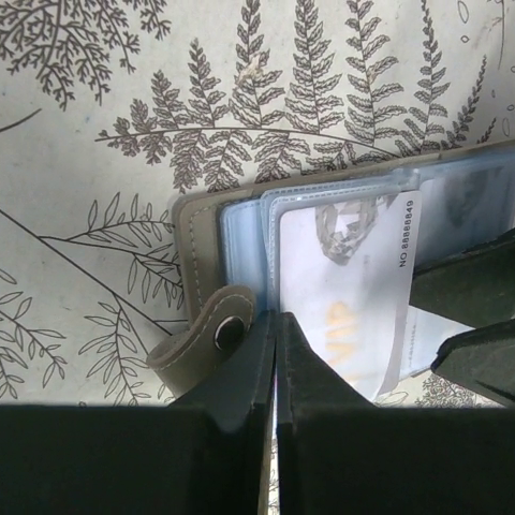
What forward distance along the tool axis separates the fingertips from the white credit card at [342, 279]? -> About 0.6 inches, forward only.
